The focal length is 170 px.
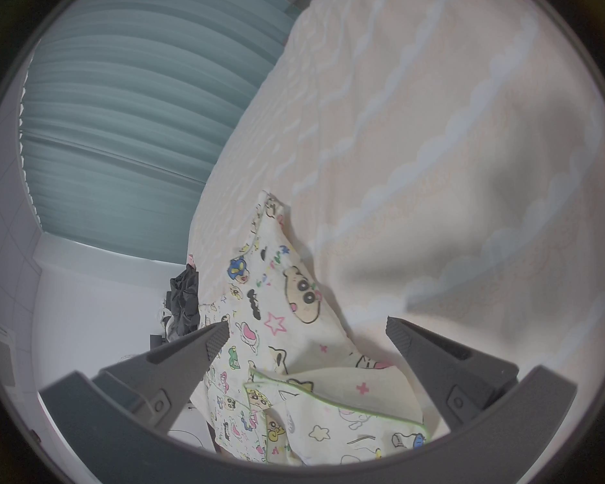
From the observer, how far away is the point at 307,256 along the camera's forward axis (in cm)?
17.5

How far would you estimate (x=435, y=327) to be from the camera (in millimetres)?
83

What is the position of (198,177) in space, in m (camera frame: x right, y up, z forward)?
(-0.983, 0.606, 1.355)

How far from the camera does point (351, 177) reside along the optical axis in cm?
14.8

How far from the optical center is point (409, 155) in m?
0.104

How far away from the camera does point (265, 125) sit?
390 millimetres

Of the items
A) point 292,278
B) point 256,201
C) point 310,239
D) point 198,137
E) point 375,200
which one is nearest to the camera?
point 375,200

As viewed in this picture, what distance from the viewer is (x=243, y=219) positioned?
34.5 centimetres

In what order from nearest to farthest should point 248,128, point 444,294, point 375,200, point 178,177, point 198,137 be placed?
point 444,294, point 375,200, point 248,128, point 198,137, point 178,177

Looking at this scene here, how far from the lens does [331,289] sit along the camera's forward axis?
0.150m

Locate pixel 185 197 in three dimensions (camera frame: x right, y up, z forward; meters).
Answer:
(-1.197, 0.449, 1.471)

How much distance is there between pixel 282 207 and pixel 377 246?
0.139m

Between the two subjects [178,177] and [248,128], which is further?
[178,177]

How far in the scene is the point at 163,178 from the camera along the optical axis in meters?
1.207

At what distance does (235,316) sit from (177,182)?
1638mm

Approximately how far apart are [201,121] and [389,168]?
58.84 inches

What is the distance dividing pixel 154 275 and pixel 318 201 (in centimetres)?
286.3

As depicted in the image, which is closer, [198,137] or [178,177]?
[198,137]

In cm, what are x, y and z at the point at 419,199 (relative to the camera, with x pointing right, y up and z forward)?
(8.2, 2.9, 10.0)

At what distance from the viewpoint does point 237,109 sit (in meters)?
1.014

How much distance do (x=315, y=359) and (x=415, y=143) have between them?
0.192 metres

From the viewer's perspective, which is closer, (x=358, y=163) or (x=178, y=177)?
(x=358, y=163)

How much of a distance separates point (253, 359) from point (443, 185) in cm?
30.9
